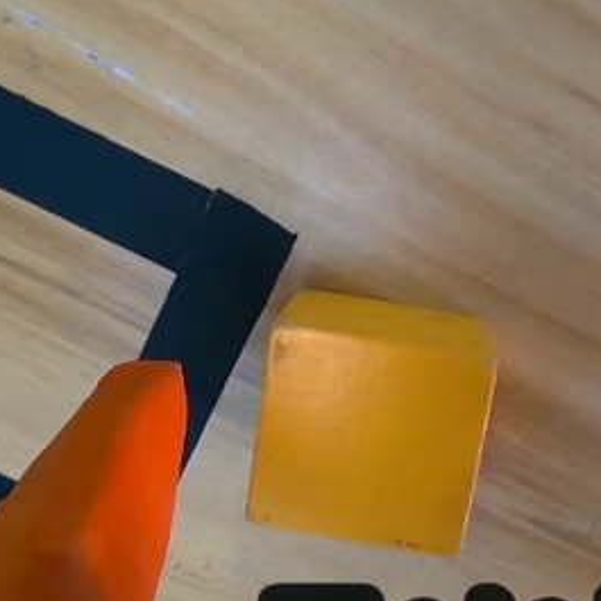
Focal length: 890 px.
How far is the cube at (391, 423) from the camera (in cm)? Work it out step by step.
Actual span ≈ 4.0 cm
Edges: (261, 403), (483, 438)
Span in the image = sqrt((483 - 261)^2 + (438 - 403)^2) = 225 px
Distance from the camera = focal length * actual span / span in the image = 890 * 4.0 / 225 = 15.8 cm
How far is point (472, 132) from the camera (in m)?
0.18
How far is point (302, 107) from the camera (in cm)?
18.3
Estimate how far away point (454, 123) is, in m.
0.18
